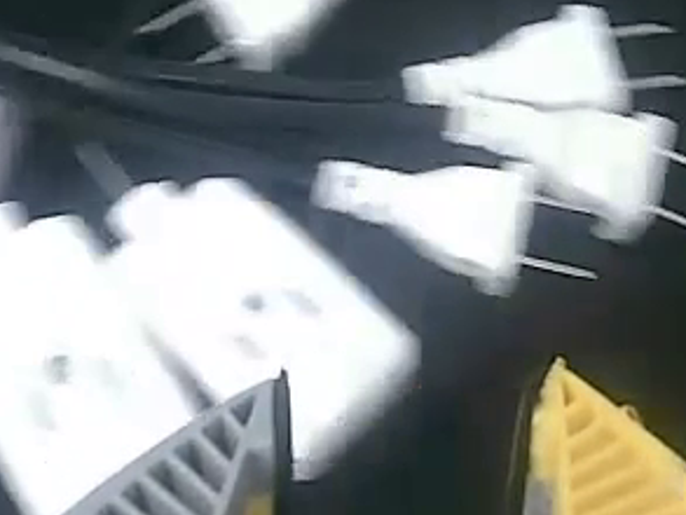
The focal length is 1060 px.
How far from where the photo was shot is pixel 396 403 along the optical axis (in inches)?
7.57

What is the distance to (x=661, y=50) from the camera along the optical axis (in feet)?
0.724

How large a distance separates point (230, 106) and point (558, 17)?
74mm

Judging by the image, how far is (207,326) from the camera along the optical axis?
17.8 cm

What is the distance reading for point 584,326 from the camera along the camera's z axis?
0.197 meters

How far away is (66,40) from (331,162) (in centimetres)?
6.4

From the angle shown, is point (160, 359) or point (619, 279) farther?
point (619, 279)

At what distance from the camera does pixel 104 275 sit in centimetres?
17.9

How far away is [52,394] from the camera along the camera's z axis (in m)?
0.172

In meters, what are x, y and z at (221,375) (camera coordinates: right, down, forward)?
(-0.020, 0.019, 0.174)

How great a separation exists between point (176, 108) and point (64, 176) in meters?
0.029

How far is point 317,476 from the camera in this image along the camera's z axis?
7.35 inches

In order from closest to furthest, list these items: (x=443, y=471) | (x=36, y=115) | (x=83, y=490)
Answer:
(x=83, y=490) < (x=443, y=471) < (x=36, y=115)

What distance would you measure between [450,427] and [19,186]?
0.094 m

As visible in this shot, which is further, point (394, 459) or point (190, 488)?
point (394, 459)

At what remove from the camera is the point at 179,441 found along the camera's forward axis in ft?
0.373

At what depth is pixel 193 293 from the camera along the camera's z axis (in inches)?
7.11

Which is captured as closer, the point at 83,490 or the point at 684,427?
the point at 83,490

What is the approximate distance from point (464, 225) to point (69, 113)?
75 millimetres

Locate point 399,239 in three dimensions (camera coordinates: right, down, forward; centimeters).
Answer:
(1.1, -0.3, 20.4)

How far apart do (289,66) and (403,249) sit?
47 mm

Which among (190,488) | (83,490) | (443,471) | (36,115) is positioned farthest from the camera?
(36,115)

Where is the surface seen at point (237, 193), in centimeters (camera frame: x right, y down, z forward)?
(-1.9, -1.1, 18.9)
